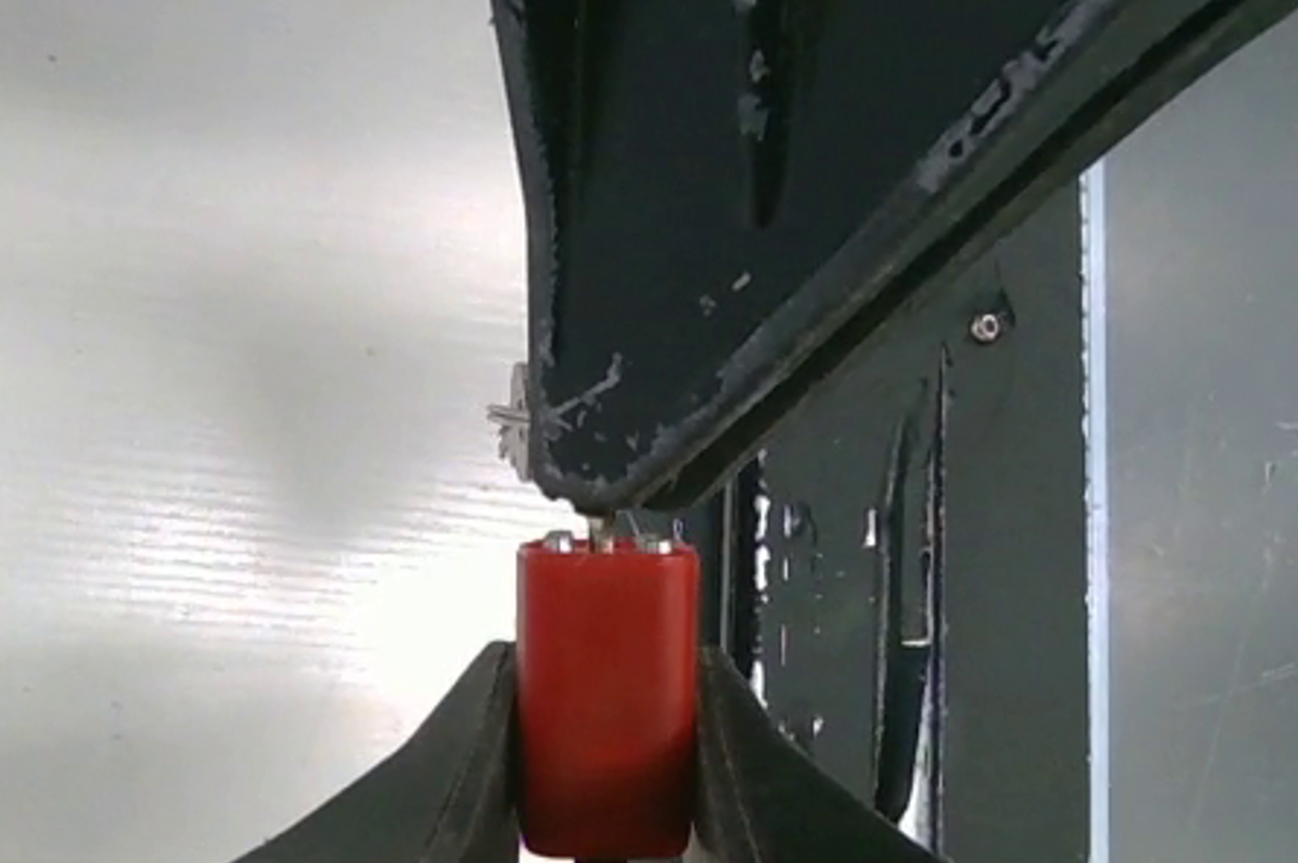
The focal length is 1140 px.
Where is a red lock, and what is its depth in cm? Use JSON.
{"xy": [605, 607], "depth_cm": 11.0}
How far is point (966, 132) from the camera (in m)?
0.08
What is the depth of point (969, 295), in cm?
35.6
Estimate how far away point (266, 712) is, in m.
0.27
